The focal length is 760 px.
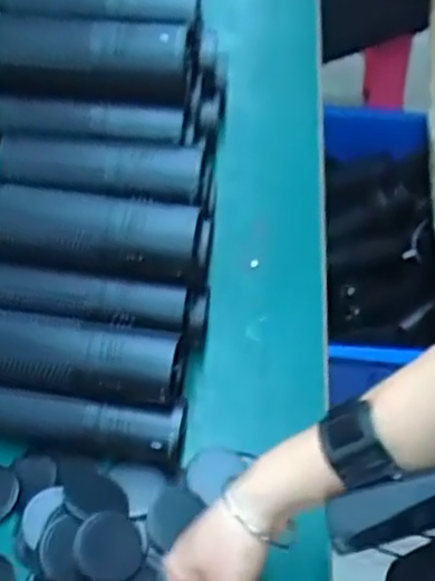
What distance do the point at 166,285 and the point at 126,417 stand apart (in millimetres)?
108

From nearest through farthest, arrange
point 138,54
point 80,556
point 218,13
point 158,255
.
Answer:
point 80,556, point 158,255, point 138,54, point 218,13

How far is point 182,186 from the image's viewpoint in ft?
2.06

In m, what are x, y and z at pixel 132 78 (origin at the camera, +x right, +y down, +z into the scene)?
(-0.071, -0.172, 0.655)

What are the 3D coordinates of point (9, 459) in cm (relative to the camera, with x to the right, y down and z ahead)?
(-17.4, 14.1, 62.5)

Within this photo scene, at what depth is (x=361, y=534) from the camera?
0.42 metres

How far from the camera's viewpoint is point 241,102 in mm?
866

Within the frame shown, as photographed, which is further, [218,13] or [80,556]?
[218,13]

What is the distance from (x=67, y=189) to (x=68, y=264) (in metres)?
0.06

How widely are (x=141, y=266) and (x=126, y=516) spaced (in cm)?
19.0

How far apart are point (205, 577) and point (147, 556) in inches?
3.74

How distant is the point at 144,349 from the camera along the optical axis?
573 millimetres

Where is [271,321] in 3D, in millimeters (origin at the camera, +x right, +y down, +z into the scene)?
(53, 31, 748)

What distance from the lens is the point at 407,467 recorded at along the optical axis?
0.44 meters

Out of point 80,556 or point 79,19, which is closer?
point 80,556

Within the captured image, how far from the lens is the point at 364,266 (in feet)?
4.72

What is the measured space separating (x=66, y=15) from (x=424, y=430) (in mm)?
455

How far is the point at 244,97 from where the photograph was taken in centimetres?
87.5

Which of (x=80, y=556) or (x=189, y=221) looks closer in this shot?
(x=80, y=556)

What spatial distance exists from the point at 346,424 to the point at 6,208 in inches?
12.24

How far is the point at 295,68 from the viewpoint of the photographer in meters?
0.97

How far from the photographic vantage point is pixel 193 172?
0.62 m

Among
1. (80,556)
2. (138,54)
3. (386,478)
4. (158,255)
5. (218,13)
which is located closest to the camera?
(386,478)
